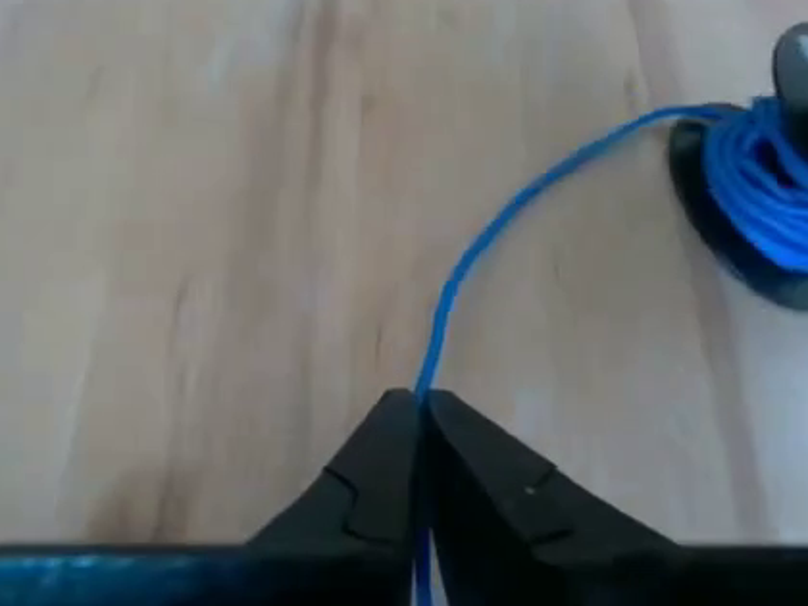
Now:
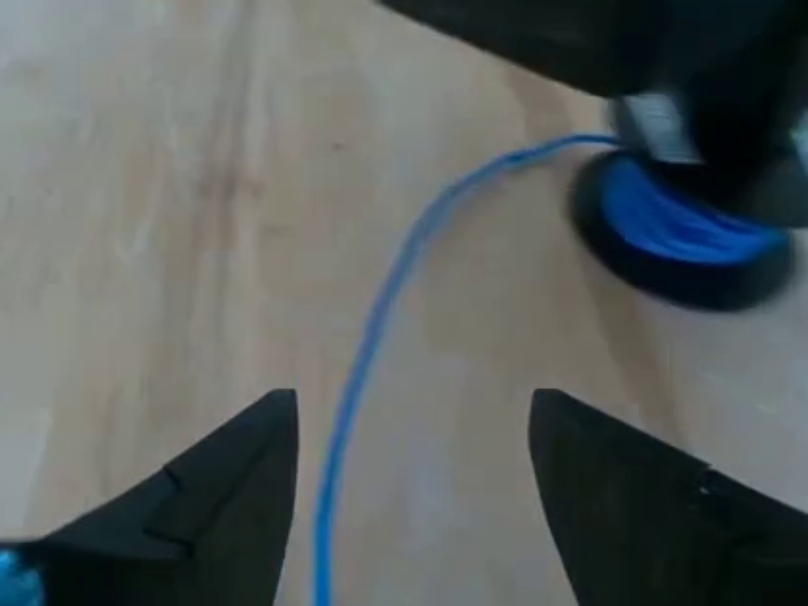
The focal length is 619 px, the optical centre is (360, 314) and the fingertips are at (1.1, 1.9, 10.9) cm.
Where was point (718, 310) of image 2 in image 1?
[790, 309]
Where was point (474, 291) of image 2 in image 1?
[581, 243]
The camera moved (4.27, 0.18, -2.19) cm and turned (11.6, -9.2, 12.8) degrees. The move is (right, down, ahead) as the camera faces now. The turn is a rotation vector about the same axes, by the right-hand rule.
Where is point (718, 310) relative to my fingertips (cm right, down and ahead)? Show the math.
Same point in image 1: (790, 309)
Lens distortion: small
Without the rotation = (790, 309) rotated by (-11.6, 9.2, -12.8) degrees = (959, 321)
Disparity in x = 959 − 718 = 241 px
Pixels from centre = 959 − 360 = 599 px
Depth = (focal length × move right − pixels from centre × move ahead) / disparity = (619 × 4.27 − 599 × (-2.19)) / 241 = (2643.13 − (-1311.81)) / 241 = 3954.94 / 241 = 16.4 cm
Right of the camera = (x − centre x) × depth / focal length = (718 − 360) × 16.4 / 619 = 9.5 cm
Down from the camera = (y − centre y) × depth / focal length = (310 − 314) × 16.4 / 619 = -0.1 cm
Offset = (right, down, depth) − fingertips = (9.5, -0.1, 16.4) − (1.1, 1.9, 10.9) = (8.4, -2.0, 5.5) cm
Between the fingers? no
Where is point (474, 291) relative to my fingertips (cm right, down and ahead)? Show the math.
Same point in image 1: (581, 243)
Lens distortion: small
Without the rotation = (581, 243) rotated by (-11.6, 9.2, -12.8) degrees = (688, 306)
Disparity in x = 688 − 474 = 214 px
Pixels from centre = 688 − 360 = 328 px
Depth = (focal length × move right − pixels from centre × move ahead) / disparity = (619 × 4.27 − 328 × (-2.19)) / 214 = (2643.13 − (-718.32)) / 214 = 3361.45 / 214 = 15.7 cm
Right of the camera = (x − centre x) × depth / focal length = (474 − 360) × 15.7 / 619 = 2.9 cm
Down from the camera = (y − centre y) × depth / focal length = (291 − 314) × 15.7 / 619 = -0.6 cm
Offset = (right, down, depth) − fingertips = (2.9, -0.6, 15.7) − (1.1, 1.9, 10.9) = (1.8, -2.5, 4.8) cm
Between the fingers? no
